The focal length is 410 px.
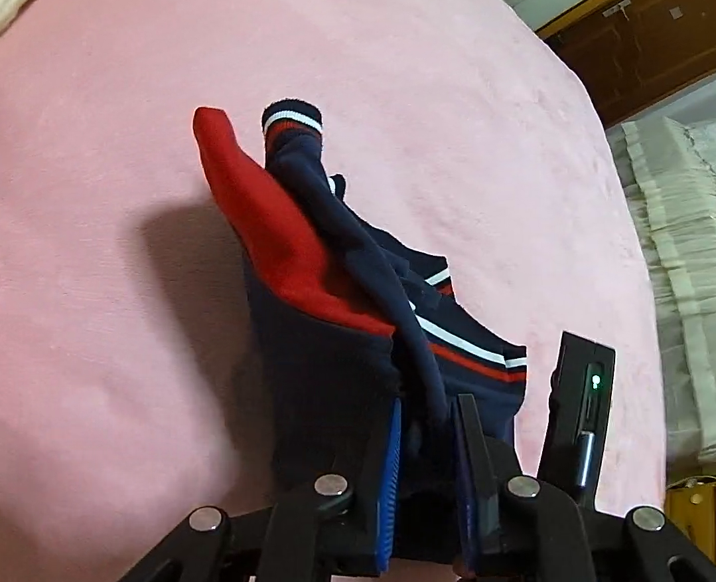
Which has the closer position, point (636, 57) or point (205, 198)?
point (205, 198)

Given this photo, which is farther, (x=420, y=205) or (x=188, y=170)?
(x=420, y=205)

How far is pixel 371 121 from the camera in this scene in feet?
1.09

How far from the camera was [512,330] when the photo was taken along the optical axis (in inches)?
13.44

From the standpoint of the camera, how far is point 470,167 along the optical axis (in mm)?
405

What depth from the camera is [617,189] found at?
0.81m

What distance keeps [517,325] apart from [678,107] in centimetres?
291.7

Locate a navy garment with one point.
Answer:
[328,373]

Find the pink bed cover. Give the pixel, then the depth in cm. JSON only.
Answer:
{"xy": [89, 253], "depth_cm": 16.9}

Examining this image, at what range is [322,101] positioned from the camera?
30.6cm

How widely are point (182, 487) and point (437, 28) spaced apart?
658 millimetres

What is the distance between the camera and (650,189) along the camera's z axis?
1254 mm

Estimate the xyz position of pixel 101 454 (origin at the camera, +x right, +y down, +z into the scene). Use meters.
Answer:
(-0.114, 0.067, 0.141)

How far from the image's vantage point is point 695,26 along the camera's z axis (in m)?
1.49

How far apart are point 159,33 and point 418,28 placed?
390mm

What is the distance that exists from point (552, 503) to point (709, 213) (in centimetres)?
154.7

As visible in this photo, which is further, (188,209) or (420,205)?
(420,205)

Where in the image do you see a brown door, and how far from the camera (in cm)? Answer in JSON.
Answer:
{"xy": [673, 34], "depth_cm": 160.6}

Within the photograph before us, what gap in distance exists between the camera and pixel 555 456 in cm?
12.5

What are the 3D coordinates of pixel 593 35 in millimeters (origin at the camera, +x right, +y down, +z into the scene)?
(1380, -1618, 1854)
